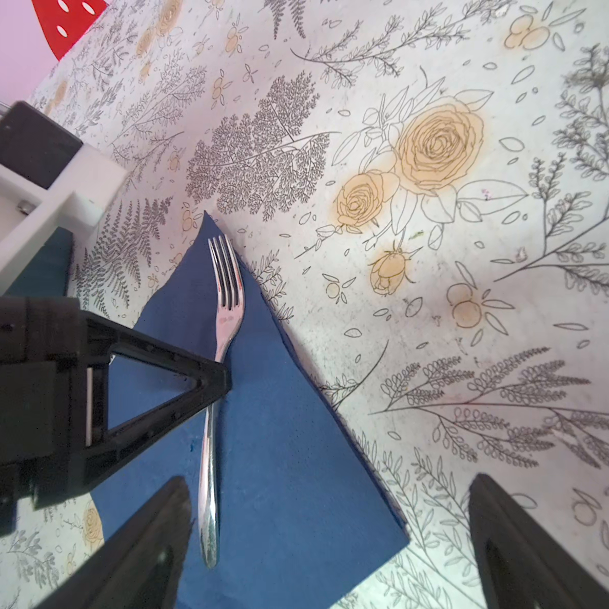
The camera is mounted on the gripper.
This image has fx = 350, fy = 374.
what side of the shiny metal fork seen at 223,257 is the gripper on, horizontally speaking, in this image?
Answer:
Right.
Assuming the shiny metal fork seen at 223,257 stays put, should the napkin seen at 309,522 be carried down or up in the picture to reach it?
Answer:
Up.
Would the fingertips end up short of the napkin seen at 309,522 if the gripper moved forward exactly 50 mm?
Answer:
No.
